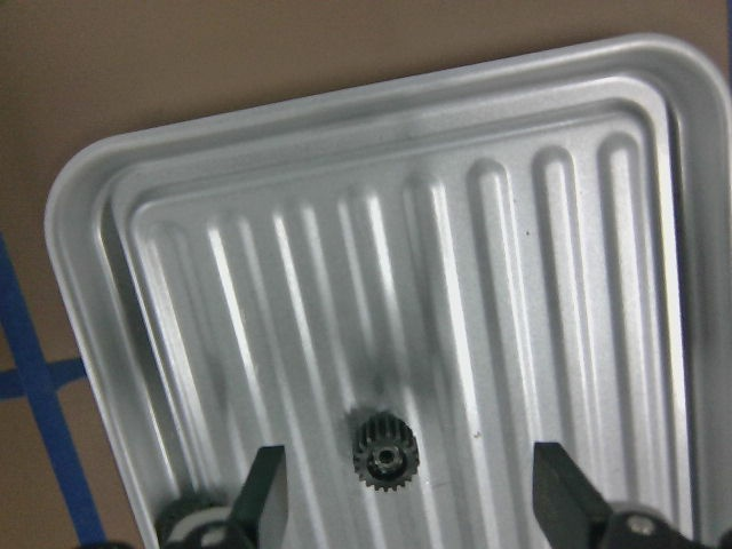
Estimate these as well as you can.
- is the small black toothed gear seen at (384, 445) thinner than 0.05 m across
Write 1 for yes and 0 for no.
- 1
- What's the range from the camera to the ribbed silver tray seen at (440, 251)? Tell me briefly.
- Maybe 0.168 m.
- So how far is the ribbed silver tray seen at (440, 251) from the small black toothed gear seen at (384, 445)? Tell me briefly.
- approx 0.065 m
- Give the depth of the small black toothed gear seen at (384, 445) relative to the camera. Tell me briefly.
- About 0.170 m from the camera.
